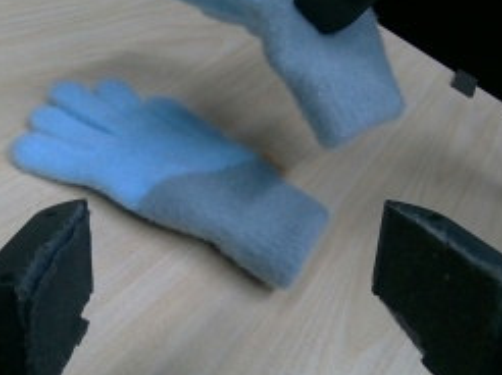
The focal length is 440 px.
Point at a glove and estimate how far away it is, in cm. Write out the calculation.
Pixel: (121, 145)
Endpoints: (39, 108), (317, 236)
Apparent size = sqrt((317 - 39)^2 + (236 - 108)^2) = 306 px
Real size ≈ 13.1 cm
Distance from the camera = focal length * real size / apparent size = 440 * 13.1 / 306 = 18.8 cm
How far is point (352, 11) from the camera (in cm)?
15.8
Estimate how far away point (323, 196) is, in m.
0.227
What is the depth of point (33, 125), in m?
0.188
